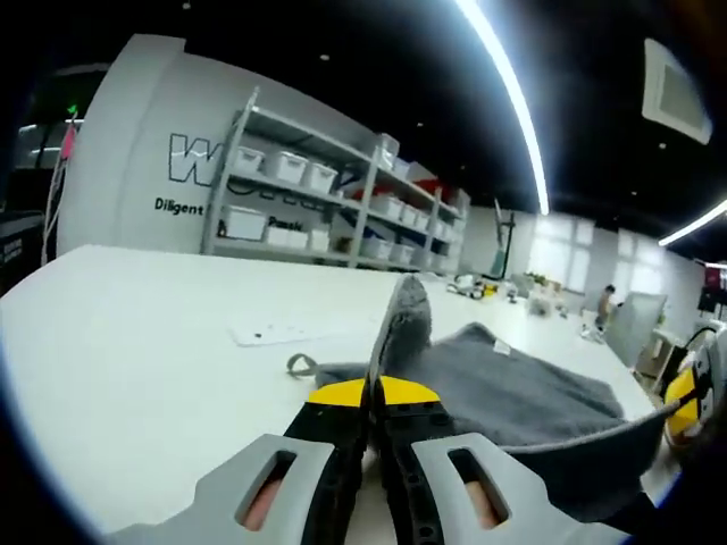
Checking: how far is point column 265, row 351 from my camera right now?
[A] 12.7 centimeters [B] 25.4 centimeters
B
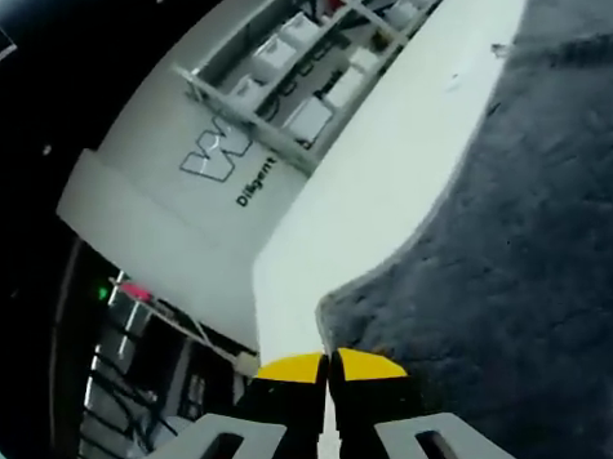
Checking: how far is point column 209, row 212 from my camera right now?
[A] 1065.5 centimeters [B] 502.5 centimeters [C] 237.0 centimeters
C
